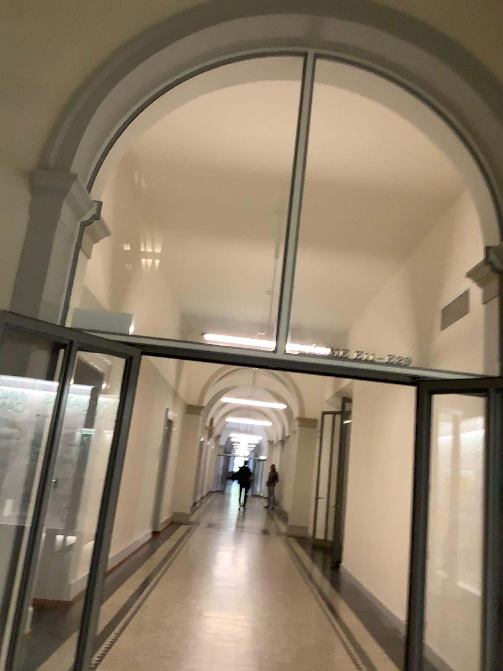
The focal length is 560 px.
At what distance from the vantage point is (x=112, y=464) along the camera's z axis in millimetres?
2926

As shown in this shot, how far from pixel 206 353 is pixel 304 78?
6.42 feet

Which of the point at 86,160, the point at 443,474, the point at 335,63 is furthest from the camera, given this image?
the point at 443,474

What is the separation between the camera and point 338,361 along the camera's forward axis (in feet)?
10.8

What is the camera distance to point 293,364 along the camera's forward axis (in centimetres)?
328

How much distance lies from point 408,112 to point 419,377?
1927 mm

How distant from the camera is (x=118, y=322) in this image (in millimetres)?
3404

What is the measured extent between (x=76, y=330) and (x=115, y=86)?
154 centimetres

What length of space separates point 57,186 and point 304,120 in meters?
1.60

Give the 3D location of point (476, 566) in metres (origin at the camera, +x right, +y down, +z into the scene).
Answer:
(1.50, 1.56, 3.76)

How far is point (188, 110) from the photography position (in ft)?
13.5

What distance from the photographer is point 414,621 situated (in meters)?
2.89

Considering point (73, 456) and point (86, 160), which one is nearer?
point (73, 456)

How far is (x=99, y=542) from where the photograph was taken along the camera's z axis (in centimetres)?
290

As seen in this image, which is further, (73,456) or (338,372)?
(338,372)

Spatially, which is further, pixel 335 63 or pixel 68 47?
pixel 335 63

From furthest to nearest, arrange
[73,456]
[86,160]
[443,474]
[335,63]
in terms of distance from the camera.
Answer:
[443,474], [335,63], [86,160], [73,456]

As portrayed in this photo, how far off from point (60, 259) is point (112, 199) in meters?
0.79

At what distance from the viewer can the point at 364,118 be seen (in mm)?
4676

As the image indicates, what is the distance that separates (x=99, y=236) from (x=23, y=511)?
1774 millimetres

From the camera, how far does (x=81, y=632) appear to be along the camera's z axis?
2.81 metres

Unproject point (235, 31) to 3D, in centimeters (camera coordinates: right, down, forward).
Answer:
(-10, -188, 349)

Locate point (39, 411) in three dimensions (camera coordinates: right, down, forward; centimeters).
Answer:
(-114, 42, 299)
